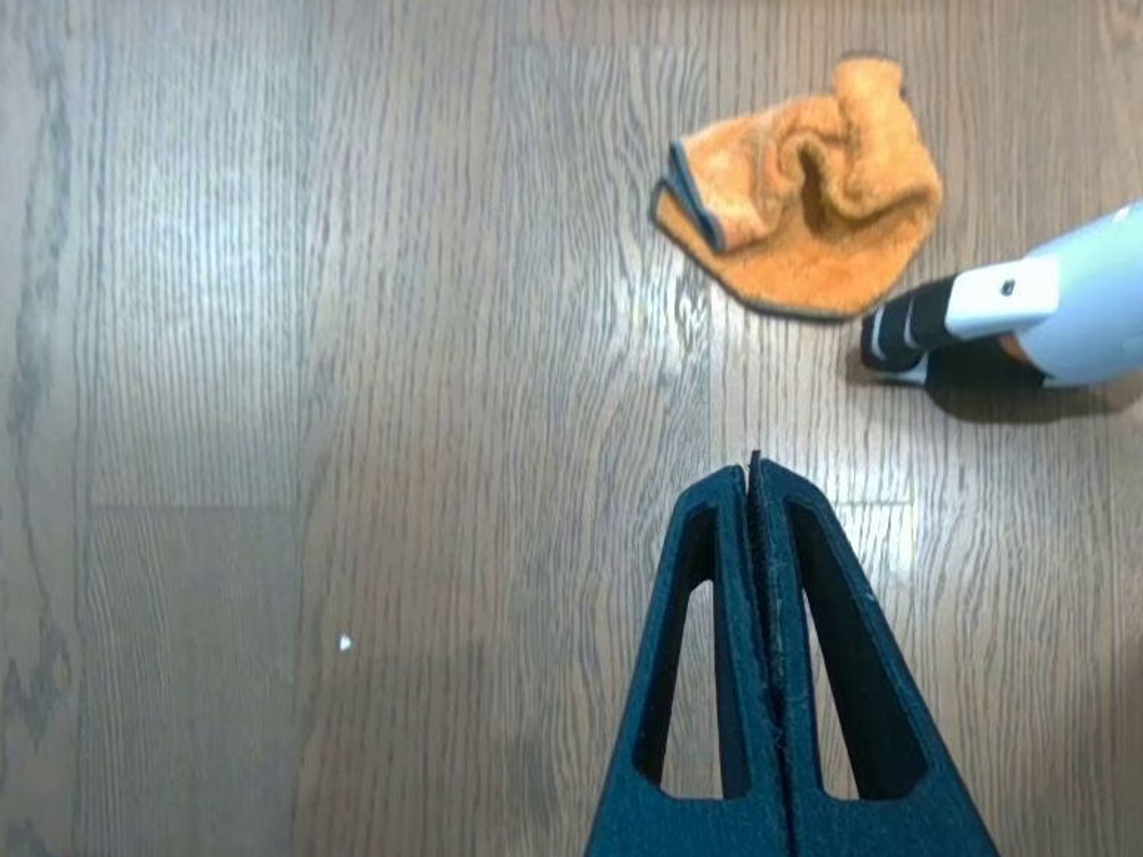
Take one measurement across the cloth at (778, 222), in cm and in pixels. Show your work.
Physical size ≈ 15.0 cm
Endpoints: (698, 262), (928, 149)
Size in pixels = √((928 - 698)² + (262 - 149)²) = 256 px
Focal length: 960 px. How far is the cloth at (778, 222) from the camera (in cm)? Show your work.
Distance from the camera = focal length · physical size / size in pixels = 960 · 15.0 / 256 = 56.2 cm
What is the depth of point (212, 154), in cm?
60.1
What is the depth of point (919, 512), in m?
0.598
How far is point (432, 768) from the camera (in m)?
0.575
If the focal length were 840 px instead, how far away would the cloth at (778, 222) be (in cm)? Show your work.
Distance from the camera = focal length · physical size / size in pixels = 840 · 15.0 / 256 = 49.2 cm
